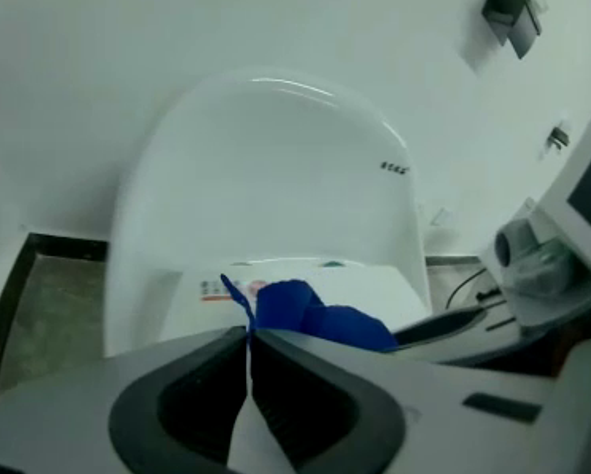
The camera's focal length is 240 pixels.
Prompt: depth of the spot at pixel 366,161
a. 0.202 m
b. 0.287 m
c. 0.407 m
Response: b

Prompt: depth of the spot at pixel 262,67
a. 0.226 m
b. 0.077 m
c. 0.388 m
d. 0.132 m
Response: c

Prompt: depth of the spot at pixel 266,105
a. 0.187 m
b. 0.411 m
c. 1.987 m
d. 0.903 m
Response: a

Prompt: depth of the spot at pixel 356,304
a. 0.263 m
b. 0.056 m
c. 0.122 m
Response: a

